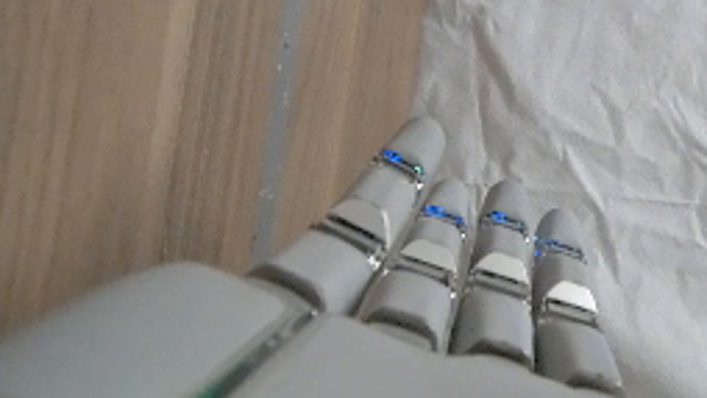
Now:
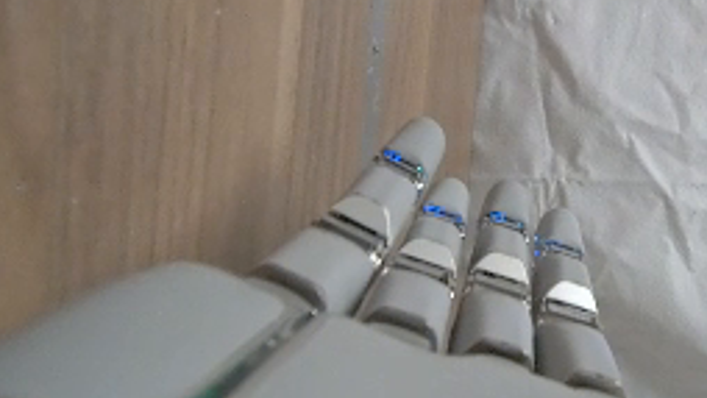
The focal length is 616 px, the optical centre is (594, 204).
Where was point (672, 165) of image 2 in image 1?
[605, 178]
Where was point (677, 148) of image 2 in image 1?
[611, 162]
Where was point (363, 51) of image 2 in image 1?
[272, 46]
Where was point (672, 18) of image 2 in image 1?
[612, 33]
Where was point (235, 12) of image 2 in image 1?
out of view
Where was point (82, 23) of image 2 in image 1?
out of view
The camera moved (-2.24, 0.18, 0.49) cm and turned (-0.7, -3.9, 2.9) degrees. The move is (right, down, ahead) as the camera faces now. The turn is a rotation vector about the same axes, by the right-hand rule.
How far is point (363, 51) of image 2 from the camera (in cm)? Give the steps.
In image 1: (272, 46)
Lens distortion: small, but non-square pixels can throw off triangulation
Estimated depth: about 26.2 cm
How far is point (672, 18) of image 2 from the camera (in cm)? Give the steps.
In image 1: (612, 33)
Lens distortion: small, but non-square pixels can throw off triangulation
Estimated depth: about 53.4 cm
